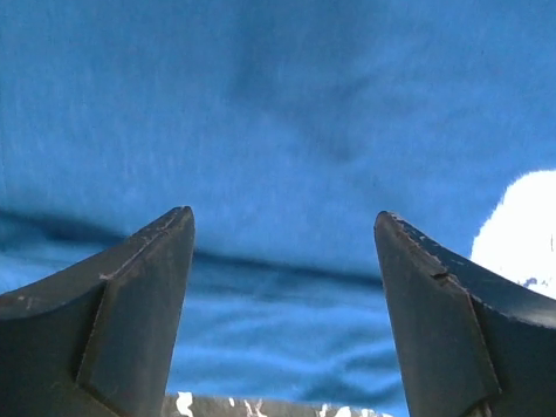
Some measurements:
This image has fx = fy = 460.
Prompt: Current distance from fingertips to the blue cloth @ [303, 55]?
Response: Estimated at 76 millimetres.

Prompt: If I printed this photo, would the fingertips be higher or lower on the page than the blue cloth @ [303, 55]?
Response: In the photo, the fingertips appear lower than the blue cloth @ [303, 55].

